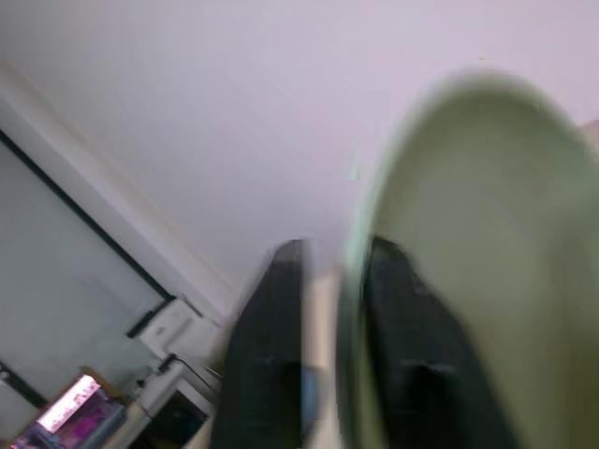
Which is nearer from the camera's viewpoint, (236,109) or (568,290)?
(568,290)

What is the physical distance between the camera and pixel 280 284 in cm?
7.2

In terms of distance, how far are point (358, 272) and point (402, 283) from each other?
0.034 feet

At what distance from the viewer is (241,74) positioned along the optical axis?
2.695 ft

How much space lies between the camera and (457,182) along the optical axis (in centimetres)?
12.1

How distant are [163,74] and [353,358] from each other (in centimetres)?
99.5

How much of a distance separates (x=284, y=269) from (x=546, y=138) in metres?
0.135

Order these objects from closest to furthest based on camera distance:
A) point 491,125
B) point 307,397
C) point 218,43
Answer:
point 307,397 < point 491,125 < point 218,43

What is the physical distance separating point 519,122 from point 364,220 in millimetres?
97

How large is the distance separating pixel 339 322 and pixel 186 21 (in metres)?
0.894

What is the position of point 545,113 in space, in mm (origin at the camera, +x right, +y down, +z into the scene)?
(101, -45, 147)

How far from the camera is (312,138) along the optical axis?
83.5 centimetres

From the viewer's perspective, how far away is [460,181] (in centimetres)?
12.2

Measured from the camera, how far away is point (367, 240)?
0.085m

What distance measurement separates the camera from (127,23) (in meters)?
0.867

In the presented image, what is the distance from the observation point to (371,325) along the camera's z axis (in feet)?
0.229

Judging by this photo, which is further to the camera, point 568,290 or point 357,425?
point 568,290

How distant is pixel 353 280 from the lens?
0.079 meters

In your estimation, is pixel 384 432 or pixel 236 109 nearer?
pixel 384 432

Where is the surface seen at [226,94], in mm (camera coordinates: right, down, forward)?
(-160, -305, 869)

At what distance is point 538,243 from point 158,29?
3.042ft

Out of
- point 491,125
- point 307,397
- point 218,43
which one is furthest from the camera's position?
point 218,43

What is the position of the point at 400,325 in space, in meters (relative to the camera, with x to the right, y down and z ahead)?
(0.018, 0.018, 0.064)
